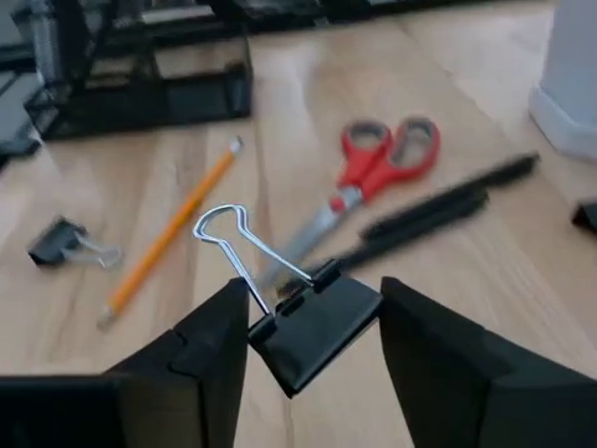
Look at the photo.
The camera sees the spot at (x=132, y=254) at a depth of 25.6 cm.
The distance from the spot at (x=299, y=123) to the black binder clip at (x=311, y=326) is 28.2 cm.
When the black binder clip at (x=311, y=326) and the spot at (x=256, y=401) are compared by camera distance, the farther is the spot at (x=256, y=401).
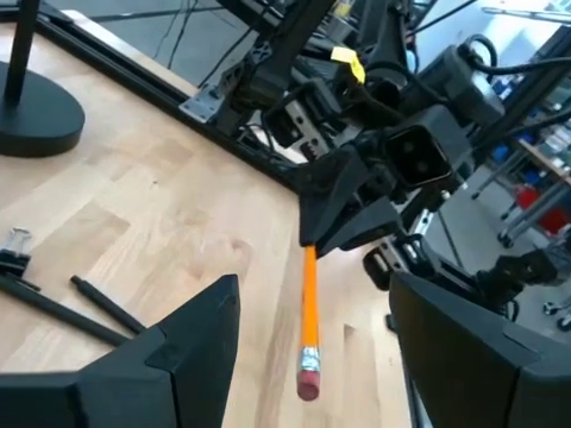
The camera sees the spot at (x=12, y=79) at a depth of 40.0 cm.
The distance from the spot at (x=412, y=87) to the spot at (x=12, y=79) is 40.6 cm.
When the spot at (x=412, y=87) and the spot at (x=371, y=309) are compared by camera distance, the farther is the spot at (x=371, y=309).
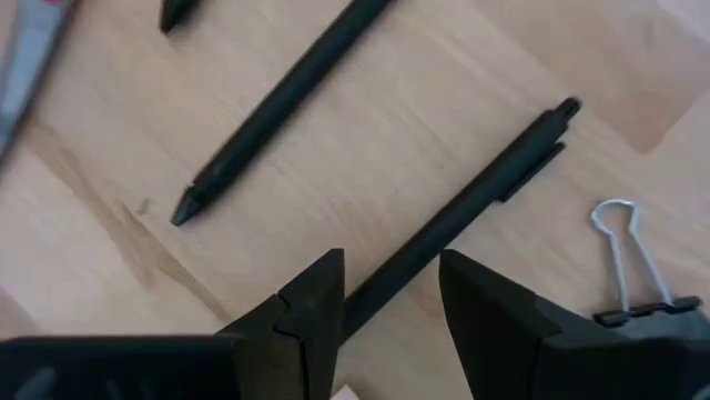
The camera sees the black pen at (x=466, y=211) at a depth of 12.1 cm.
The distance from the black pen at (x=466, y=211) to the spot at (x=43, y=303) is 15.0 cm.
